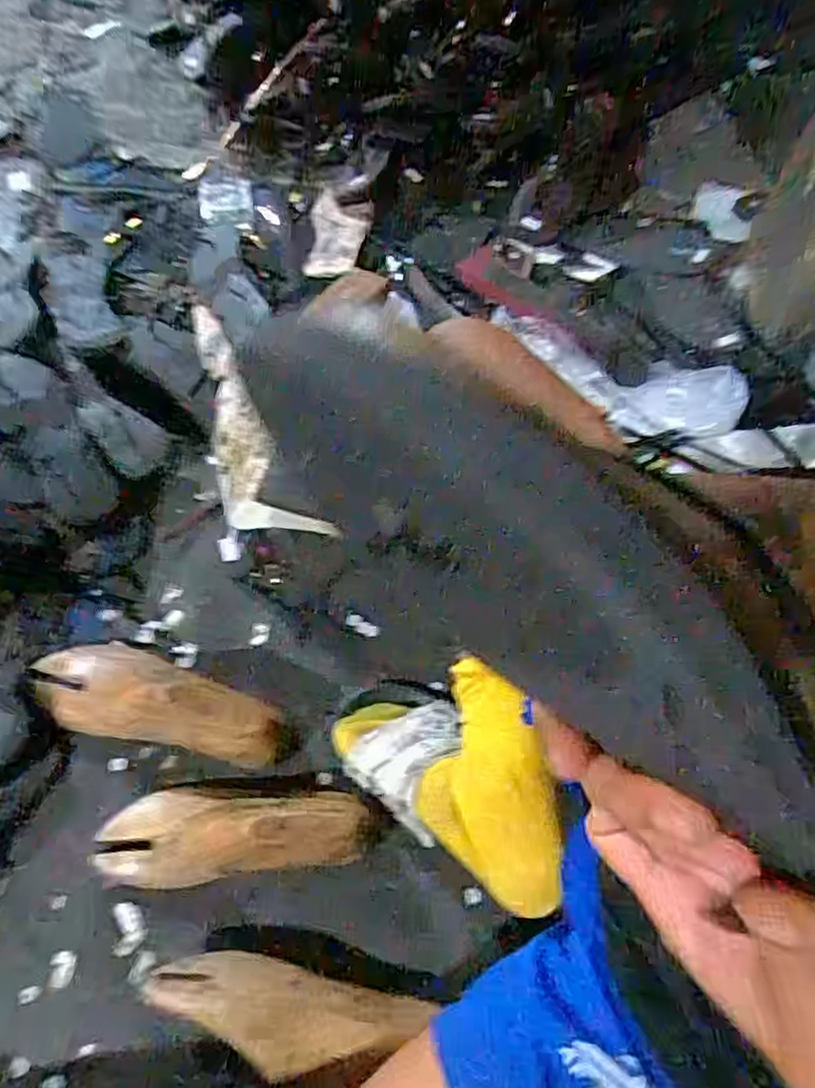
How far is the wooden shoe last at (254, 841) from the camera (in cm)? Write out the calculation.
Opposite edges: (91, 859), (382, 813)
Physical size ≈ 24.3 cm
Apparent size = sqrt((382 - 91)^2 + (859 - 813)^2) = 295 px
Focal length ≈ 680 px
Distance = focal length * physical size / apparent size = 680 * 24.3 / 295 = 56.0 cm
